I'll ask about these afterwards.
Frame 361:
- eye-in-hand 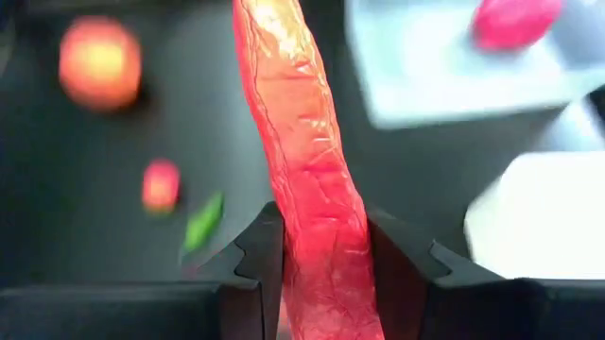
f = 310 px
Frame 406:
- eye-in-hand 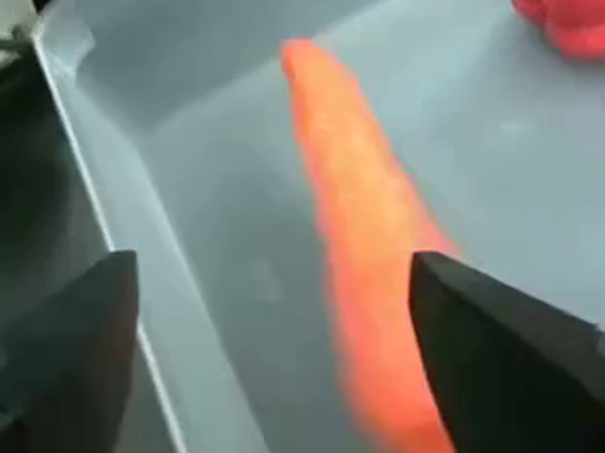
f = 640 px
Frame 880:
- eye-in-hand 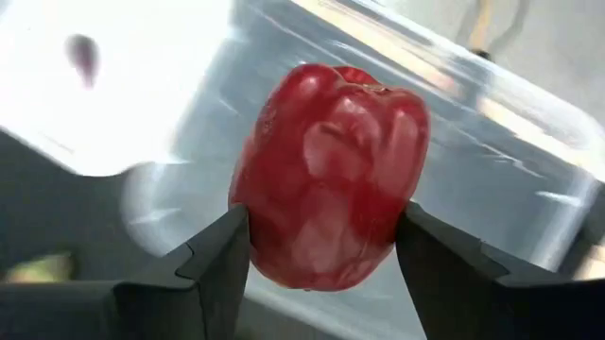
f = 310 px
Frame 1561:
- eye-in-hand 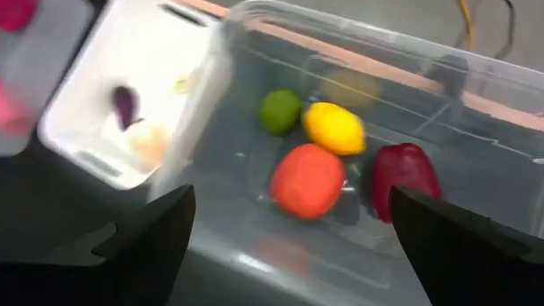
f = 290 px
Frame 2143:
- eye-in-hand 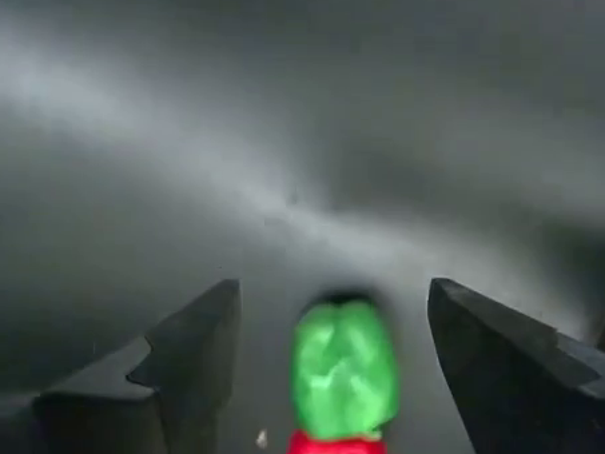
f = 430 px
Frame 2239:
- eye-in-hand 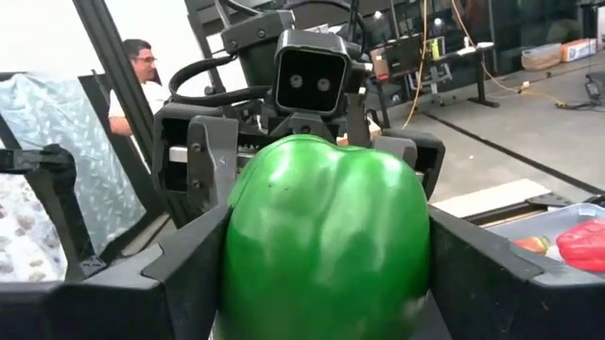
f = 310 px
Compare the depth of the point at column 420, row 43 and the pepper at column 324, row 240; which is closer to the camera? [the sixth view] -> The pepper at column 324, row 240.
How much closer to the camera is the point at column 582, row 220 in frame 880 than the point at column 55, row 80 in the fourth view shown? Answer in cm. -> 5.3 centimeters.
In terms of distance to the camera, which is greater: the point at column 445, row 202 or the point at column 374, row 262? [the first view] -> The point at column 445, row 202.
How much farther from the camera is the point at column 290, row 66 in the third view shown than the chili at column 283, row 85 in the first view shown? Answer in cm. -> 24.3 centimeters.
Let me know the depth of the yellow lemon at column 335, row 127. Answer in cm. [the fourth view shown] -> 29.9 centimeters.
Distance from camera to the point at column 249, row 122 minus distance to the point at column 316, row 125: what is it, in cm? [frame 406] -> 3.8 centimeters.
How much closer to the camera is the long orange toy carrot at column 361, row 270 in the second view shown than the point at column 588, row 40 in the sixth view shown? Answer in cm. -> 432.8 centimeters.
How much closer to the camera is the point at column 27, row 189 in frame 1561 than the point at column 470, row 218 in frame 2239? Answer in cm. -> 28.2 centimeters.
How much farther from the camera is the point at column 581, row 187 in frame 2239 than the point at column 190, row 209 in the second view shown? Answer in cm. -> 184.6 centimeters.
